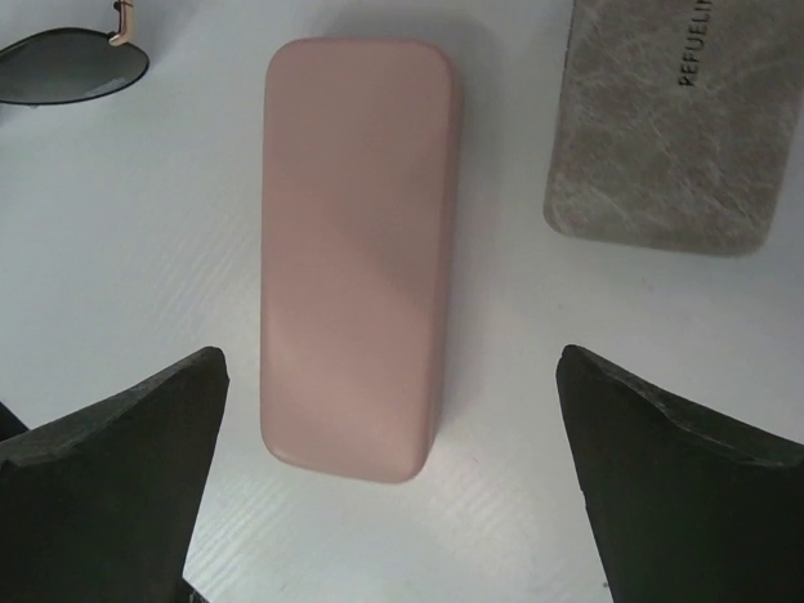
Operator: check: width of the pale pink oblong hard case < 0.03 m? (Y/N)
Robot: N.
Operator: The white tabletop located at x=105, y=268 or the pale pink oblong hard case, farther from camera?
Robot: white tabletop
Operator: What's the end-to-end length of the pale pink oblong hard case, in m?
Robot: 0.159
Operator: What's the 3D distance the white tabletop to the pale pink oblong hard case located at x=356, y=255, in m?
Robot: 0.136
